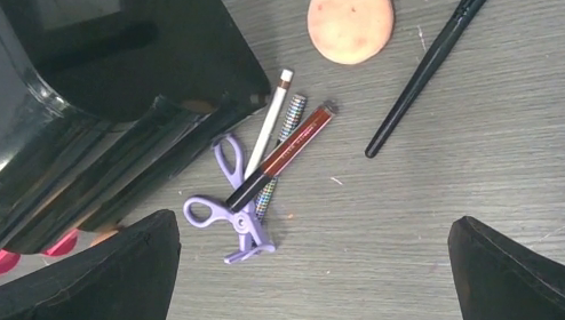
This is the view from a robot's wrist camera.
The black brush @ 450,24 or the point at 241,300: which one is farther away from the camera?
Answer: point at 241,300
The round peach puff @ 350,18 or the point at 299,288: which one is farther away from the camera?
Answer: point at 299,288
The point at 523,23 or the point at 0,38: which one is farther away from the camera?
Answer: point at 523,23
